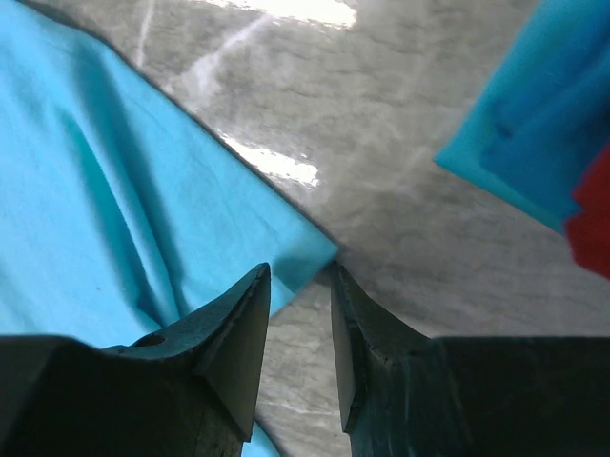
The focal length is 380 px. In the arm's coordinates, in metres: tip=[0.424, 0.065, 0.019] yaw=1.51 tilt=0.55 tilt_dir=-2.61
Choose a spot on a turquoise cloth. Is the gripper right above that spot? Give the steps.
Turquoise cloth: at (134, 219)
Spot straight below the gripper: (302, 268)
Gap right in the image: about -0.074 m
Gap up in the image: about 0.015 m
Image right, in the arm's axes = (cos(yaw), sin(yaw)) = (cos(1.51), sin(1.51)) = (0.061, 0.998)
Image up, in the arm's axes = (-sin(yaw), cos(yaw)) = (-0.998, 0.061)
Move = gap right * image right + gap up * image up = -0.074 * (0.061, 0.998) + 0.015 * (-0.998, 0.061) = (-0.019, -0.073) m
Target = tip + move = (0.424, 0.065) + (-0.019, -0.073) = (0.405, -0.008) m
Length of the move = sqrt((-0.019)^2 + (-0.073)^2) = 0.075 m
Lined up (within 0.02 m)? 0.075 >= 0.02, so no
